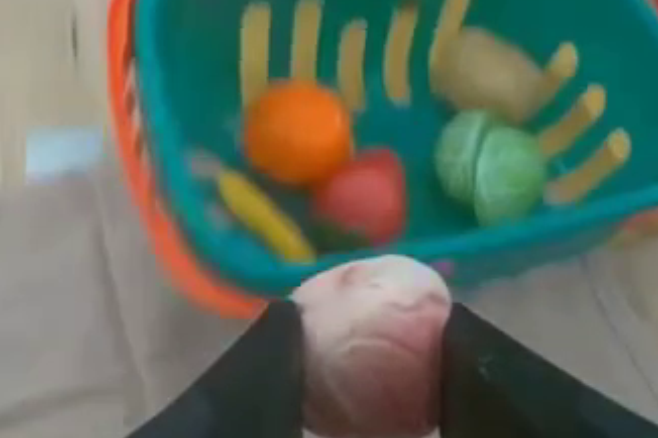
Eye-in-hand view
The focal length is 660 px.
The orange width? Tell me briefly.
Around 4.8 centimeters, I'd say.

